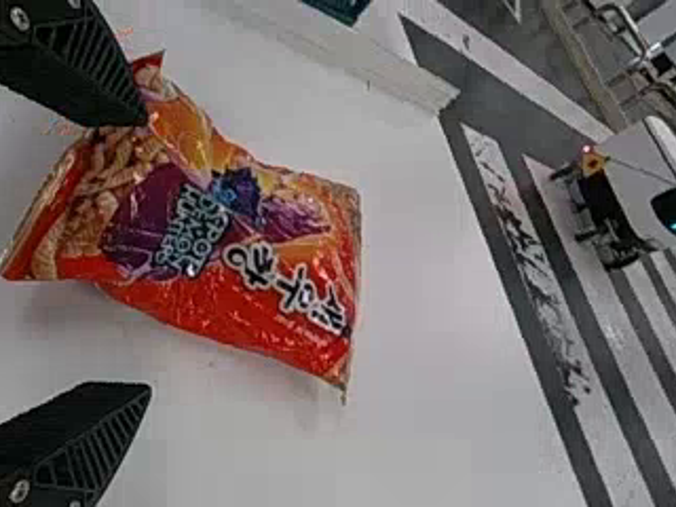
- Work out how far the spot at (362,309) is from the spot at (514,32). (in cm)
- 538.9 cm
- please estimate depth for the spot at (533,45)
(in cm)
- 519.7 cm
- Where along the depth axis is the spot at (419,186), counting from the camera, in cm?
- 54.1 cm
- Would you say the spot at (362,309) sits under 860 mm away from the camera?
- yep
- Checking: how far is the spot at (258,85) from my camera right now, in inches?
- 17.1 in
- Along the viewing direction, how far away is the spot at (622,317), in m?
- 3.055 m
